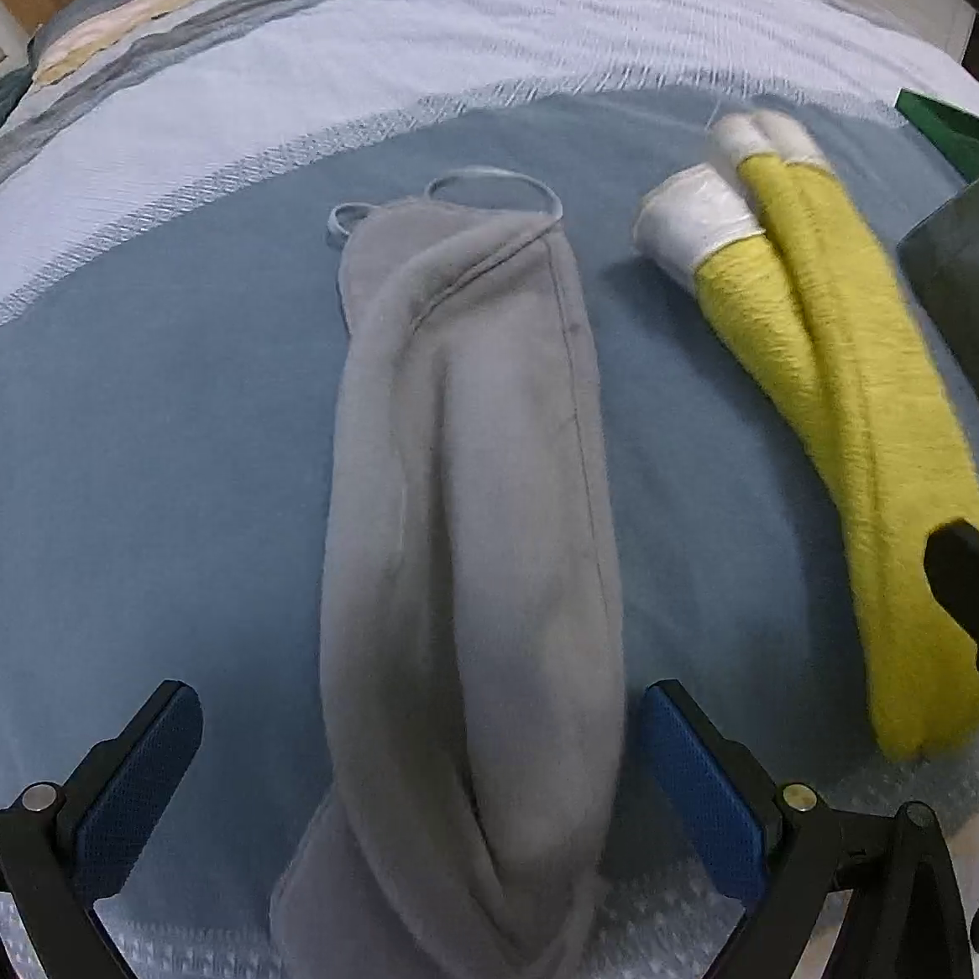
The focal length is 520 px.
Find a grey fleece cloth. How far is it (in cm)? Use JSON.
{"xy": [438, 891], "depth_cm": 9.1}
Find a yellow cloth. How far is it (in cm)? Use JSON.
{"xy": [807, 307], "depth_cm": 7.8}
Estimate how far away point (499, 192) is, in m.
0.139
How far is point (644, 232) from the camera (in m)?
0.101
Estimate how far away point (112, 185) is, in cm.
20.1
